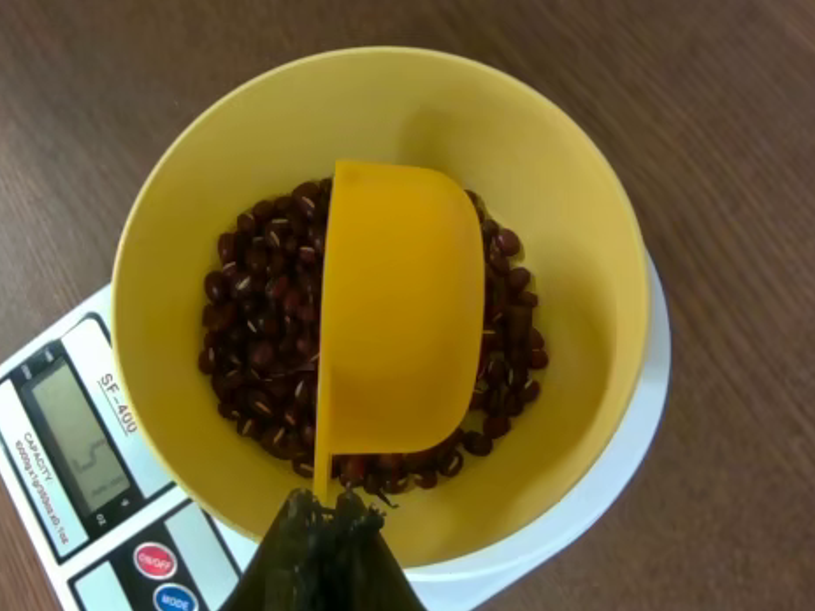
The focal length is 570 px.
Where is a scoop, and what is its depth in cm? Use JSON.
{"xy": [403, 260], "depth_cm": 10.6}
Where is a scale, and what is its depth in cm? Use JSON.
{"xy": [143, 560], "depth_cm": 18.3}
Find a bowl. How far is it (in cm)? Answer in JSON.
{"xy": [389, 104], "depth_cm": 15.0}
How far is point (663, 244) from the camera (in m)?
0.204
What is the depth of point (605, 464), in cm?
15.4
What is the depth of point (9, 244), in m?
0.235
